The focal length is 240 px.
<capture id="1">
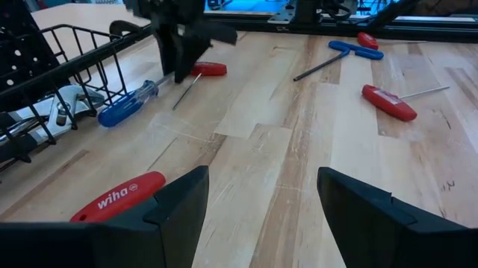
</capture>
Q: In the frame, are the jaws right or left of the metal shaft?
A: left
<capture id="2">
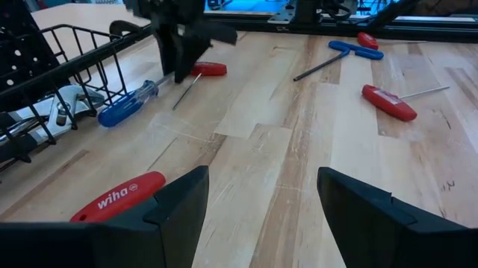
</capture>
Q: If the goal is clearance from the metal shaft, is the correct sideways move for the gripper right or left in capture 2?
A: left
